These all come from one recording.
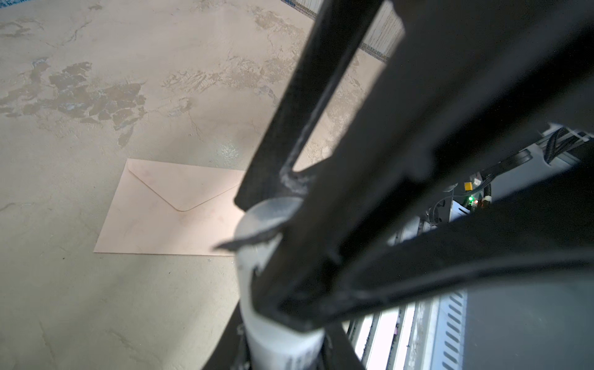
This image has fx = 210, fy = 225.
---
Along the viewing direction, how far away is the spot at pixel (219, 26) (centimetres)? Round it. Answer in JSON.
{"estimate_cm": 45}
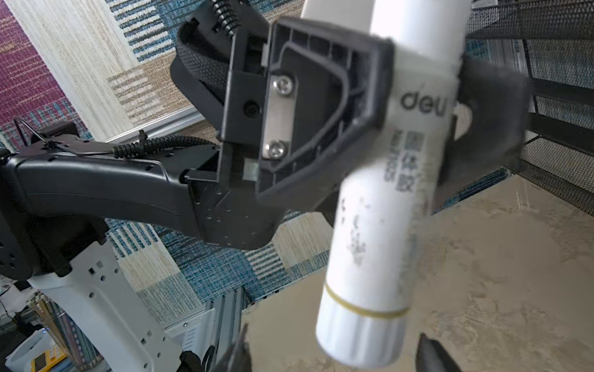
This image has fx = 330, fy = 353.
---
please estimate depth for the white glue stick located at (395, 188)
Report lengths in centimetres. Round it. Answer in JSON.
{"estimate_cm": 7}
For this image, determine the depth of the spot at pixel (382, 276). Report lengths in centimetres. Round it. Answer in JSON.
{"estimate_cm": 7}
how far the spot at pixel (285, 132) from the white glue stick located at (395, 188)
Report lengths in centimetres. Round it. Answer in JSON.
{"estimate_cm": 6}
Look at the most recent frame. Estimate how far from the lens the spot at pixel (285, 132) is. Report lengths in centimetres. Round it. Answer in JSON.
{"estimate_cm": 12}
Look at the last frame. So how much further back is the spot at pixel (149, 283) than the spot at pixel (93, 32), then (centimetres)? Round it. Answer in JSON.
{"estimate_cm": 19}
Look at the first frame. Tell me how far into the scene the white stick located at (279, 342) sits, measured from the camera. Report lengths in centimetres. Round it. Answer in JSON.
{"estimate_cm": 6}
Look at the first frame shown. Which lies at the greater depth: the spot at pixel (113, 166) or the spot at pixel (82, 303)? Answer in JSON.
{"estimate": "spot at pixel (113, 166)"}
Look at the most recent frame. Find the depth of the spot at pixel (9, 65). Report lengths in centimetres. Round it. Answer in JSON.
{"estimate_cm": 62}
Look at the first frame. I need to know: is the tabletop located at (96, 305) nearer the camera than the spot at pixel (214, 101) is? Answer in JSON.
{"estimate": true}
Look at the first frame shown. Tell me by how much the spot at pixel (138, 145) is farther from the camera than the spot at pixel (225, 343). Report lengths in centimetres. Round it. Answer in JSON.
{"estimate_cm": 23}
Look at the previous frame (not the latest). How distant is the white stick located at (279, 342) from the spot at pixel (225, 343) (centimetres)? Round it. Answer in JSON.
{"estimate_cm": 2}
